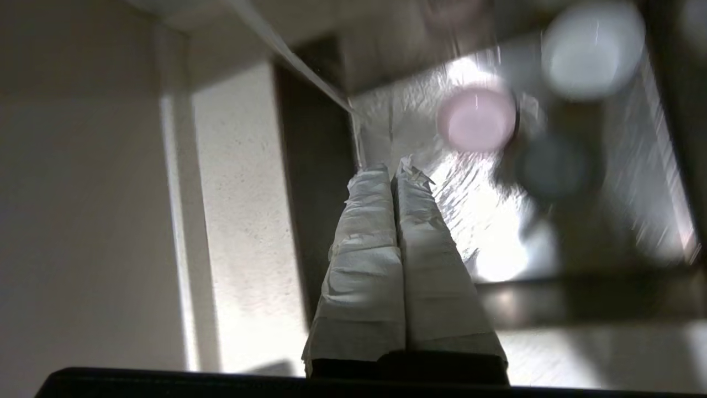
### how far the pale pink bowl at x=477, y=112 from the white bowl at x=595, y=35
In centimetres, please.
19 cm

